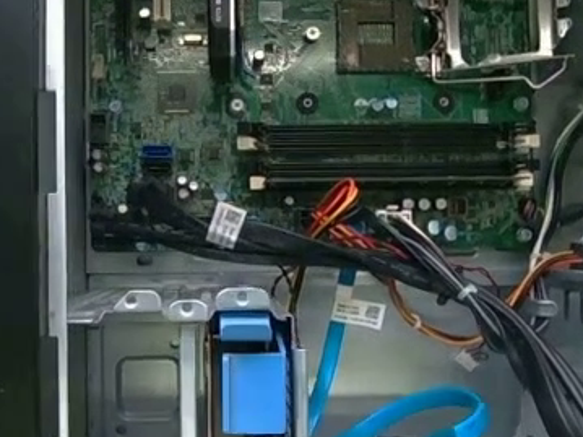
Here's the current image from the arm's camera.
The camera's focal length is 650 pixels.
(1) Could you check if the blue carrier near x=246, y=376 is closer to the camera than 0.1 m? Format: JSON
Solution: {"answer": false}
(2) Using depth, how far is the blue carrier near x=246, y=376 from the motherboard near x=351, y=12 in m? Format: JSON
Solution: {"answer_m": 0.230}
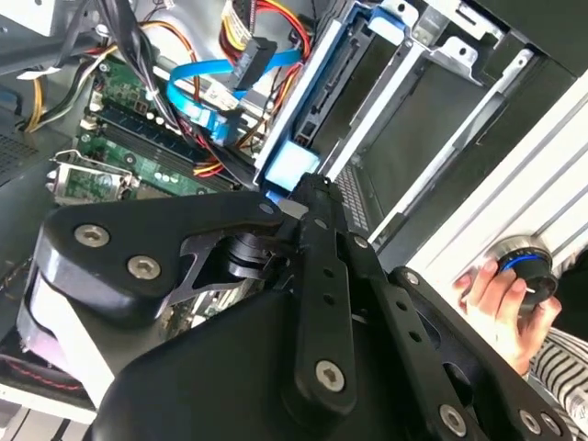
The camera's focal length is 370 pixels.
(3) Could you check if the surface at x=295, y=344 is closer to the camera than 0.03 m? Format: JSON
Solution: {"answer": false}
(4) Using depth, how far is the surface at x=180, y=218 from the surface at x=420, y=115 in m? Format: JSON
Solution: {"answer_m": 0.239}
